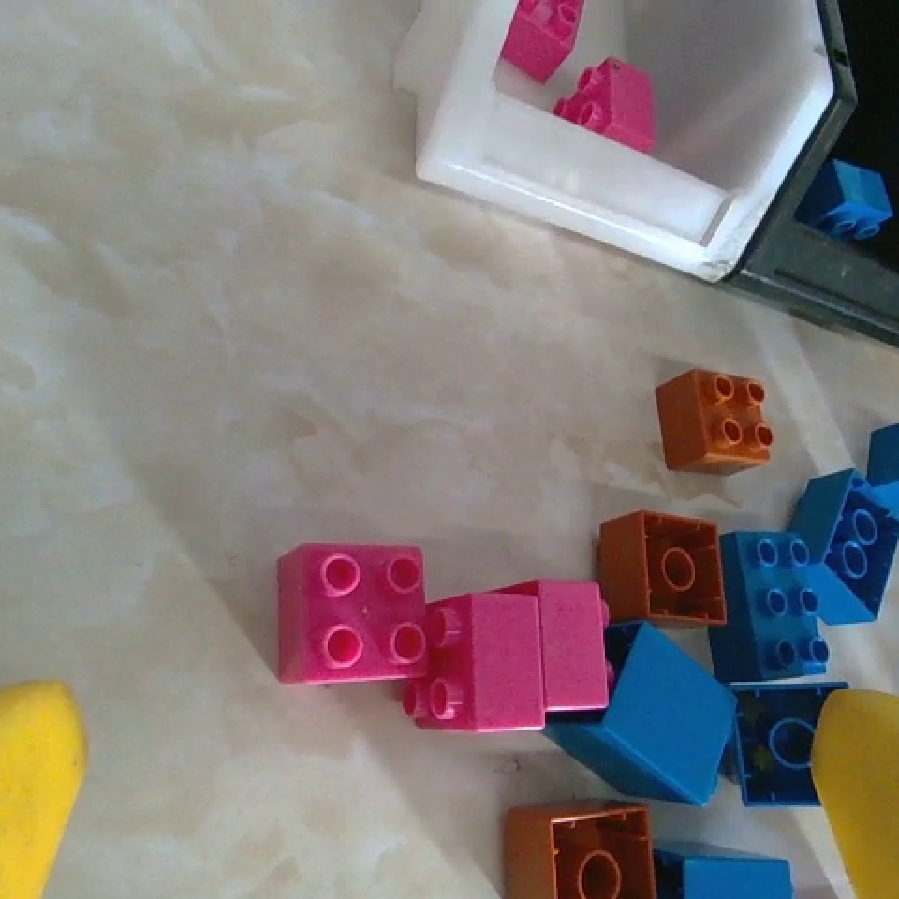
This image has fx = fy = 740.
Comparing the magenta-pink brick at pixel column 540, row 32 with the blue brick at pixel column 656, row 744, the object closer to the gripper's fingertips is the blue brick.
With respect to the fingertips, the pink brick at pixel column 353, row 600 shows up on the left side of the frame.
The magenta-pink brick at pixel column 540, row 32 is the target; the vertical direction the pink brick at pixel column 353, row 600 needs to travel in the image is up.
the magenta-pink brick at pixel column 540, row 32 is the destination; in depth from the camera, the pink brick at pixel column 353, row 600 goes farther
